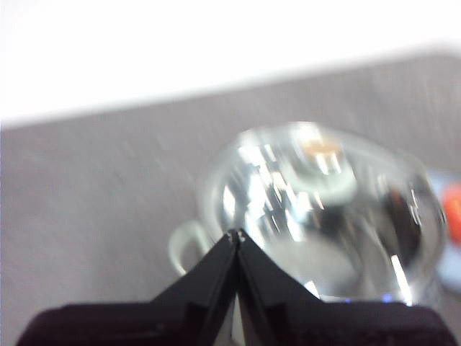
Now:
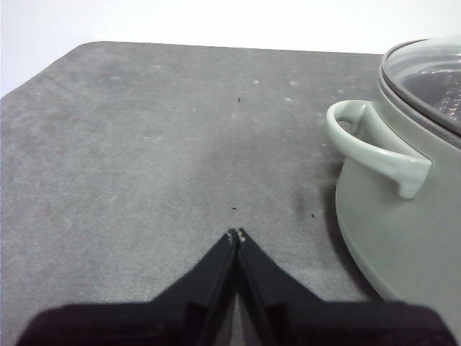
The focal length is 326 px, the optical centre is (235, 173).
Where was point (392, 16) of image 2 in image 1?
[232, 63]
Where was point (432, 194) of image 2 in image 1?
hidden
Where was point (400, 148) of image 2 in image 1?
hidden
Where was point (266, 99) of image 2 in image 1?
[144, 172]
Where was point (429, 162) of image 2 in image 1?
hidden
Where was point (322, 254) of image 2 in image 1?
hidden
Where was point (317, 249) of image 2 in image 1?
hidden
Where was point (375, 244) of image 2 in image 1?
hidden
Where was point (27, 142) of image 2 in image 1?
out of view
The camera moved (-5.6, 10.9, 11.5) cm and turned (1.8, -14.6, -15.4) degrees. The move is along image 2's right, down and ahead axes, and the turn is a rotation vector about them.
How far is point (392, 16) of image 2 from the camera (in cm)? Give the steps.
Match in image 1: (232, 63)
Lens distortion: small
With the camera's turn undone = (232, 63) rotated by (-1.8, 14.6, 15.4) degrees = (345, 84)
Parallax in y = 84 - 16 = 68 px
Pixels from centre = 84 - 173 = -89 px
Depth = (focal length × move down - pixels from centre × move ahead) / parallax = (326 × 10.9 - (-89) × 11.5) / 68 = (3553.4 - (-1023.5)) / 68 = 4576.9 / 68 = 67.3 cm
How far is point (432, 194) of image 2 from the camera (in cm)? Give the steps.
Match in image 1: hidden, so can't triangulate
Depth by eye ≈ 16.9 cm
